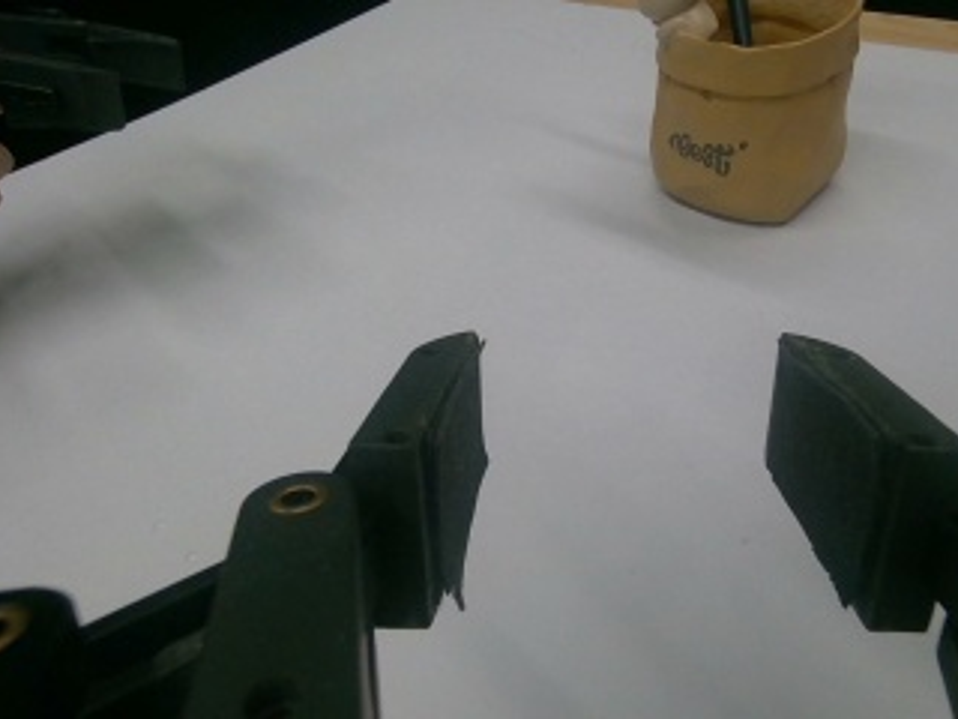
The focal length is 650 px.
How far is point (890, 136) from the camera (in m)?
0.32
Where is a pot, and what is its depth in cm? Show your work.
Location: (752, 112)
Edge pixels: (657, 96), (842, 115)
Apparent span = sqrt((842 - 657)**2 + (115 - 96)**2) = 186 px
Physical span ~ 7.4 cm
Depth = focal length * physical span / apparent span = 650 * 7.4 / 186 = 25.9 cm
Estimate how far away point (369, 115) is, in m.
0.44
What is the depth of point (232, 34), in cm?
66.7
